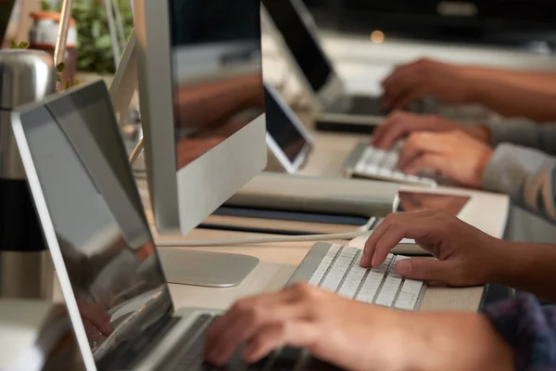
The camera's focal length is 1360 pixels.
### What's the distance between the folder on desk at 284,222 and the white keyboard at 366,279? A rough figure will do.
1 foot

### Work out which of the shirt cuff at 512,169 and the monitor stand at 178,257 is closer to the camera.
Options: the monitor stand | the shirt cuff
the monitor stand

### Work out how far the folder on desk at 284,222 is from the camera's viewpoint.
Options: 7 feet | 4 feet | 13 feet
7 feet

